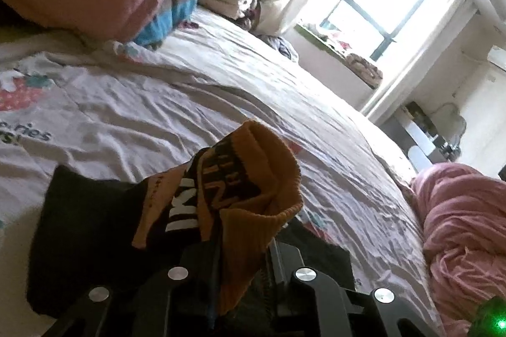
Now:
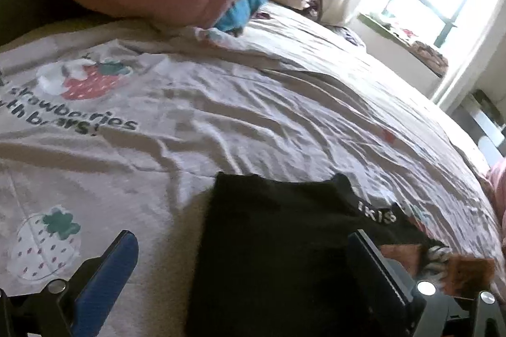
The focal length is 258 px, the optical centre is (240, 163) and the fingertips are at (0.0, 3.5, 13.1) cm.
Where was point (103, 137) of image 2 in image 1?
[23, 147]
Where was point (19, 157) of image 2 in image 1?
out of view
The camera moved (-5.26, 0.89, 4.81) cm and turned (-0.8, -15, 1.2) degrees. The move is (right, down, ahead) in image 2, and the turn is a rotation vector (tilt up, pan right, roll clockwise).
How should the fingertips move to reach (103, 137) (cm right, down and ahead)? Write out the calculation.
Match in image 1: (23, 147)
Lens distortion: too large to triangulate
Depth by eye ~ 24.8 cm
Right of the camera ~ -14.7 cm
Down from the camera ~ -2.8 cm
From the fingertips = (right, down, depth) - fingertips = (-14.7, -2.8, 24.8) - (0.0, 3.5, 13.1) = (-14.7, -6.3, 11.7) cm
Would closing now pinch that exact spot? no
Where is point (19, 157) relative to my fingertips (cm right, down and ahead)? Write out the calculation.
Match in image 1: out of view, so can't triangulate
Depth by eye ~ 18.7 cm
Right of the camera ~ -22.0 cm
Down from the camera ~ -0.7 cm
From the fingertips = (right, down, depth) - fingertips = (-22.0, -0.7, 18.7) - (0.0, 3.5, 13.1) = (-22.0, -4.2, 5.6) cm
Would closing now pinch that exact spot? no
